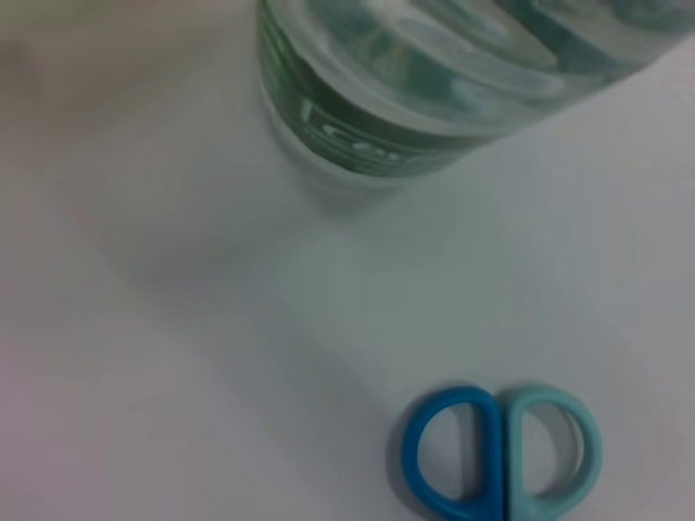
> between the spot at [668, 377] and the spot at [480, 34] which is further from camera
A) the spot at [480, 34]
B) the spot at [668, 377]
B
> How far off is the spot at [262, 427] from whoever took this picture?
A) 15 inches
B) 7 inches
B
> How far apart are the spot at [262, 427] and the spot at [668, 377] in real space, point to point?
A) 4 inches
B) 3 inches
A
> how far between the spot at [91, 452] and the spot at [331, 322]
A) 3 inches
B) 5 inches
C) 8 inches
A
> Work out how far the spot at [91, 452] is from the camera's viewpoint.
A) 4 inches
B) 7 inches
B
